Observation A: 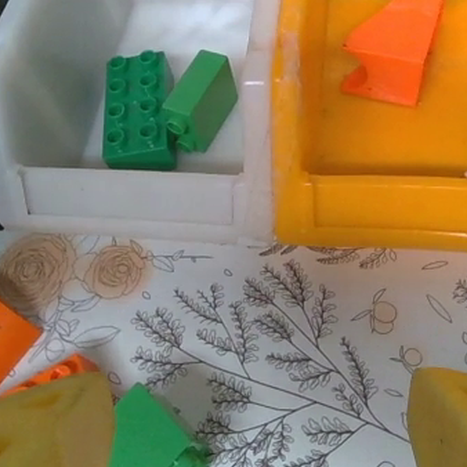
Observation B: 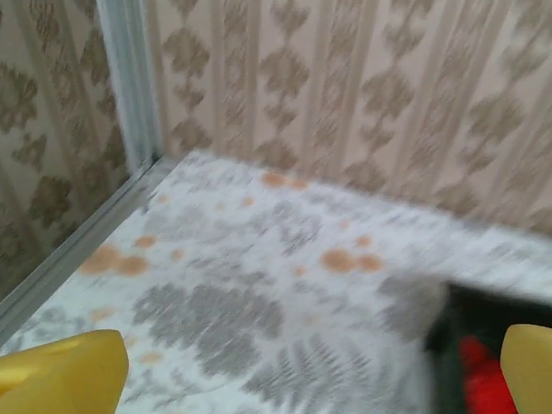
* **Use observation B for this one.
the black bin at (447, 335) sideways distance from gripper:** 125 millimetres to the right
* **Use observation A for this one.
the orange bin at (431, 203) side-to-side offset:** 65 millimetres to the right
